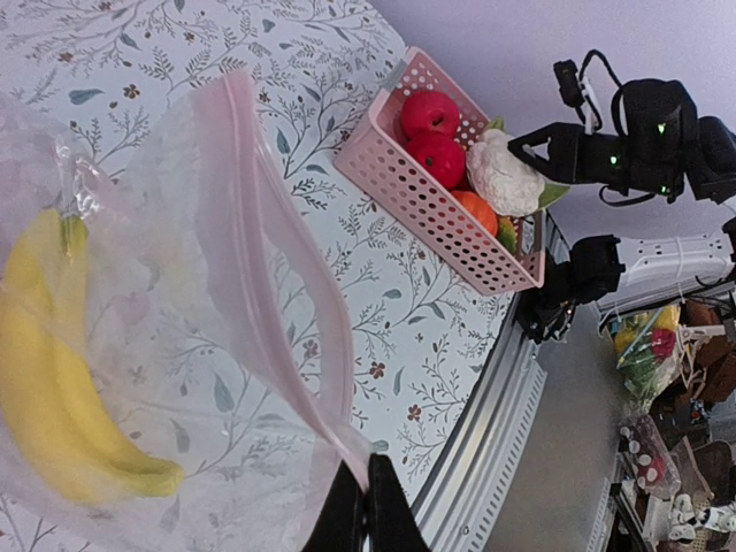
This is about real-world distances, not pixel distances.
dist pixel (133, 161) to pixel (39, 131): 90 mm
camera-nearest of pixel (39, 131) and pixel (641, 428): Pixel (39, 131)
pixel (274, 428) camera depth: 284 mm
pixel (537, 162) vs pixel (235, 380) farther: Pixel (537, 162)
pixel (133, 161) or pixel (606, 174) in front: Pixel (133, 161)
pixel (537, 162) to pixel (235, 380) dist: 394 mm
Euclidean pixel (274, 428)–pixel (641, 428): 805 mm
